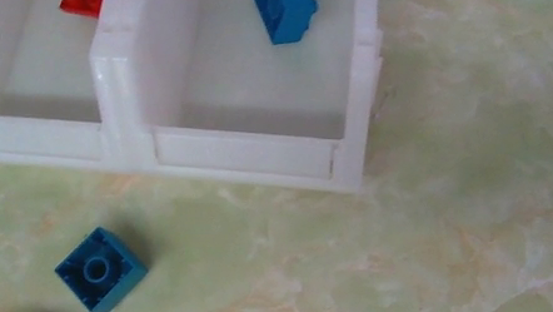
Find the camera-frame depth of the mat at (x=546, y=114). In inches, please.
11.1 inches
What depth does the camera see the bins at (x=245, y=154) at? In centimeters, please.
24.5 centimeters
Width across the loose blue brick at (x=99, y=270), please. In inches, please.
1.3 inches
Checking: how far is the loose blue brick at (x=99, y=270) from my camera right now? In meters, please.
0.258 meters
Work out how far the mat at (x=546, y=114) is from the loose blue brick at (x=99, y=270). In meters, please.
0.266 meters
